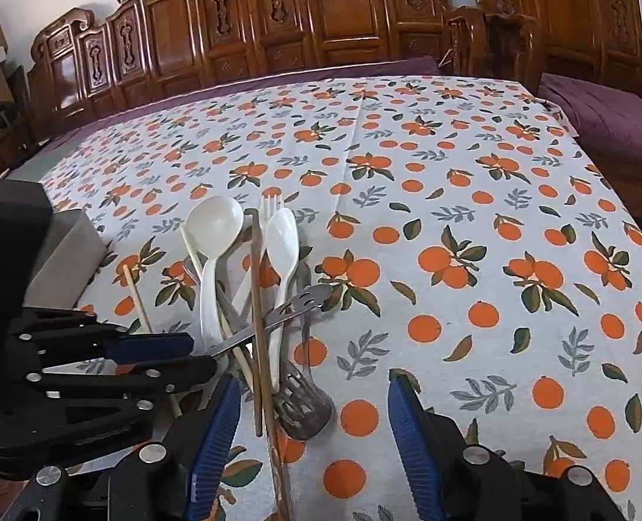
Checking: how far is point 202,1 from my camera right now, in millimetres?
approx. 1126 millimetres
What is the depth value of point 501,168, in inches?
approx. 13.5 inches
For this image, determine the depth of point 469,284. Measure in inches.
approx. 9.4 inches
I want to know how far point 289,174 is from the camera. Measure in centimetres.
approx. 38.8 centimetres
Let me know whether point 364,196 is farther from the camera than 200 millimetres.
yes
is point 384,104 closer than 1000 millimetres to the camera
yes
